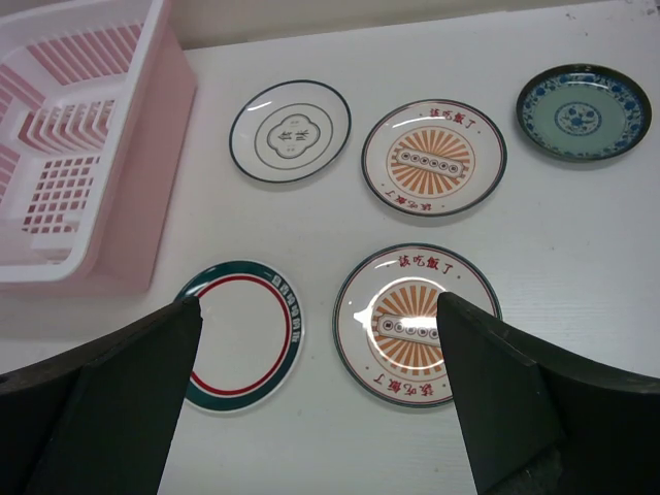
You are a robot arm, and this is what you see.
**Question:** Between pixel (456, 462) and pixel (509, 477), which is nearer the lens?
**Answer:** pixel (509, 477)

**Question:** Between pixel (38, 157) and pixel (308, 232), which is nearer the lens?
**Answer:** pixel (308, 232)

**Question:** Pixel (516, 274) and pixel (38, 157): distance? Roughly is fine.
**Answer:** 727 mm

**Question:** Is the gap between the camera and pixel (516, 274) smaller than 300 mm? Return a boolean.
**Answer:** false

**Question:** 1000 mm: is pixel (430, 251) farther than that from the camera? Return a boolean.
**Answer:** false

